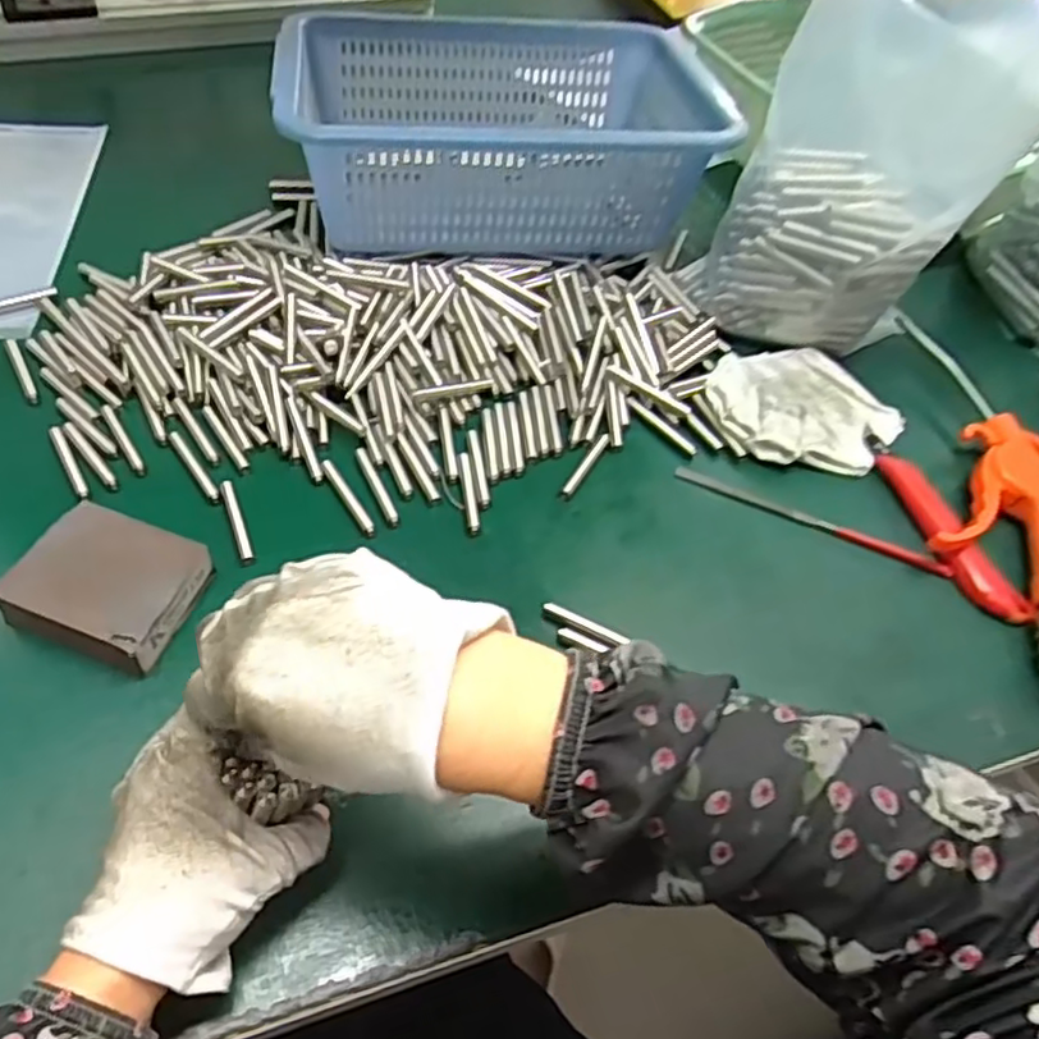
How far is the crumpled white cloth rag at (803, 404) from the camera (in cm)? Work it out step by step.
Endpoints: (708, 412), (900, 413)
True size ~ 12.2 cm
Size in the image = sqrt((900 - 708)**2 + (413 - 412)**2) = 192 px
Focal length ~ 810 px
Depth = focal length * true size / size in the image = 810 * 12.2 / 192 = 51.5 cm
